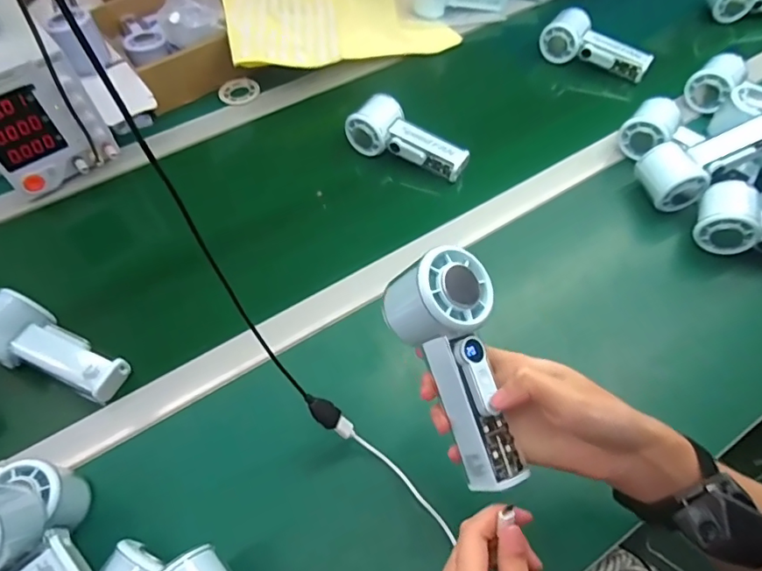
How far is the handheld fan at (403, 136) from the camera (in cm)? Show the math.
Endpoints: (356, 111), (454, 181)
Actual span ≈ 15.0 cm
Apparent span = √((454 - 356)² + (181 - 111)²) = 120 px
Focal length ≈ 500 px
Distance from the camera = focal length × actual span / apparent span = 500 × 15.0 / 120 = 62.5 cm
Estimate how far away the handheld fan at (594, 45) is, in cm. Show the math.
Endpoints: (548, 23), (637, 83)
Actual span ≈ 15.5 cm
Apparent span = √((637 - 548)² + (83 - 23)²) = 107 px
Distance from the camera = focal length × actual span / apparent span = 500 × 15.5 / 107 = 72.4 cm
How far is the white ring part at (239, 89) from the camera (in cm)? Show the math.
Endpoints: (218, 95), (260, 87)
Actual span ≈ 6.2 cm
Apparent span = √((260 - 218)² + (95 - 87)²) = 43 px
Distance from the camera = focal length × actual span / apparent span = 500 × 6.2 / 43 = 72.1 cm
